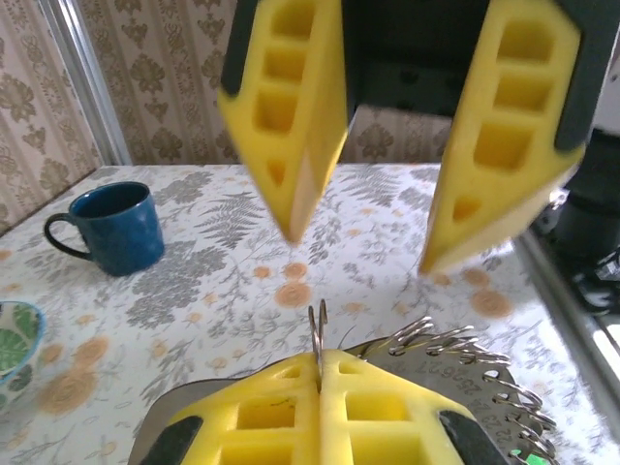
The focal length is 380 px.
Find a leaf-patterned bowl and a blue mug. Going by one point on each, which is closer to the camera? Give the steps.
Leaf-patterned bowl: pixel (22, 320), depth ~ 33.7 cm
Blue mug: pixel (114, 215), depth ~ 40.3 cm
Comparison: 33.7 < 40.3
Answer: leaf-patterned bowl
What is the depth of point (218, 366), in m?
0.34
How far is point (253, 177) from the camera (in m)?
0.09
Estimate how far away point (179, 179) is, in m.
0.67
